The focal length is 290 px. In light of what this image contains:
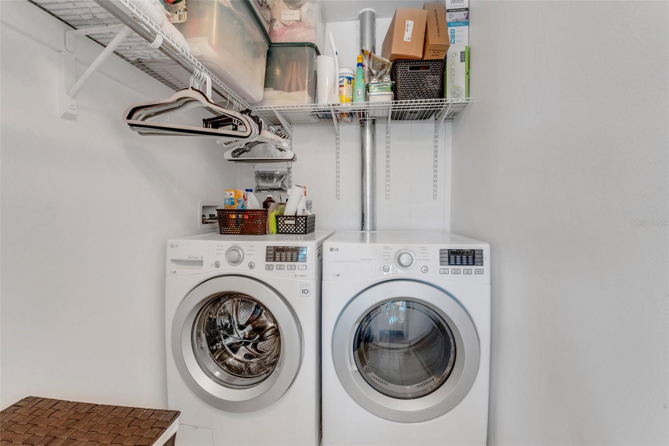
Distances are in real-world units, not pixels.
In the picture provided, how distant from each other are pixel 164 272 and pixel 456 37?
6.79 ft

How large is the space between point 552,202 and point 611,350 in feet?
1.42

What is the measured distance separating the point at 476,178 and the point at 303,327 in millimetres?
1161

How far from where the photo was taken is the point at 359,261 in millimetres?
1229

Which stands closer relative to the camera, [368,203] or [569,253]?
[569,253]

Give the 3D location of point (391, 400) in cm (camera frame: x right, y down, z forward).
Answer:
(24, 76, 123)

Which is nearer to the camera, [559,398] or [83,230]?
[559,398]

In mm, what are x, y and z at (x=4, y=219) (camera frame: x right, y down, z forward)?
(-952, -10, 827)

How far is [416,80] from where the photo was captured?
64.8 inches

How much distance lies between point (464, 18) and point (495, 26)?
1.56 ft

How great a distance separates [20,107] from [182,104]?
1.45 feet

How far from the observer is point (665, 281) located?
1.88ft

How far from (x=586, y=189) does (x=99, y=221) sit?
1622mm

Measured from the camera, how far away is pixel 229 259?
124 cm

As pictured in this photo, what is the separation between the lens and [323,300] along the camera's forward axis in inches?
48.7

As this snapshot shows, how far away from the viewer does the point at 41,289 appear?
921 millimetres

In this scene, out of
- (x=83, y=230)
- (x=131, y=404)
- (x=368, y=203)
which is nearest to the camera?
(x=83, y=230)

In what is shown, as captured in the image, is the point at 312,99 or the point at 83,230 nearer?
the point at 83,230

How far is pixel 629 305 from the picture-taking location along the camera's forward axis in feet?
2.14

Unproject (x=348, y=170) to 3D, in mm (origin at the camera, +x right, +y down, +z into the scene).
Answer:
(104, -374, 2055)

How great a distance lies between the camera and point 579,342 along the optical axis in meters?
0.79

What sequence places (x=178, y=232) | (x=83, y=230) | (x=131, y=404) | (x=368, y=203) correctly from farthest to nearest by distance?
1. (x=368, y=203)
2. (x=178, y=232)
3. (x=131, y=404)
4. (x=83, y=230)

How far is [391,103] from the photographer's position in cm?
161
